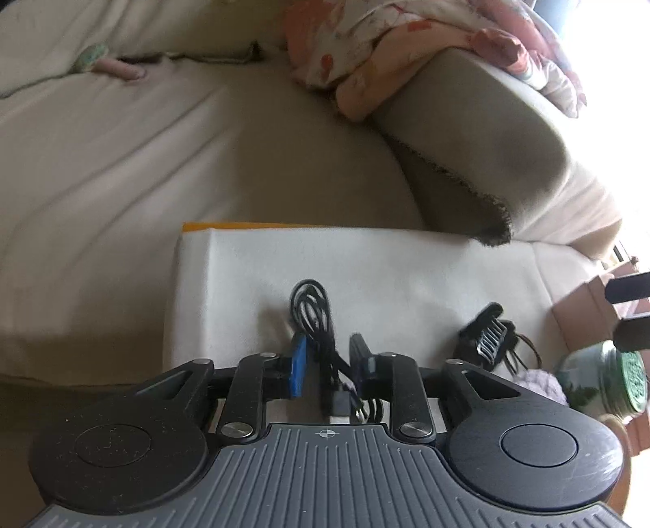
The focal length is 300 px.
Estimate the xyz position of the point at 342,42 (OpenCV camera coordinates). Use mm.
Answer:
(25, -354, 381)

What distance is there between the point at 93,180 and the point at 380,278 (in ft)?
1.046

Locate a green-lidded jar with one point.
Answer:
(609,382)

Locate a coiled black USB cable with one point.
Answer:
(315, 320)

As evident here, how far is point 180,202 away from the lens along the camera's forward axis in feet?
0.909

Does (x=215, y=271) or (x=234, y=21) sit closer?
(x=215, y=271)

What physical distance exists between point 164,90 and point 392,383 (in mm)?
521

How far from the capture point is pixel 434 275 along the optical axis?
8.80 inches

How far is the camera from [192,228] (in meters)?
0.198

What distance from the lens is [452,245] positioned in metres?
0.246

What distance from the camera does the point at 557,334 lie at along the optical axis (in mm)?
235

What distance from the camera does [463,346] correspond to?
0.600 ft

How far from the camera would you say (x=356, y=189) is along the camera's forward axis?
1.174ft

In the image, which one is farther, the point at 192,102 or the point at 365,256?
the point at 192,102

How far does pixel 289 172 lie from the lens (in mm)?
341

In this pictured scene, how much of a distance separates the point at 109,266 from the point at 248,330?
175mm

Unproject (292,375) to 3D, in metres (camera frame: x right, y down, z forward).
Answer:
(-0.012, 0.037, 0.101)

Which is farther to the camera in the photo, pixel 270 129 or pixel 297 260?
pixel 270 129

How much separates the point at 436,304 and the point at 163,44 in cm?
70.6

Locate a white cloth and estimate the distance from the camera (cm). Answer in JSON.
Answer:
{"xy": [406, 276], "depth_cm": 21.4}
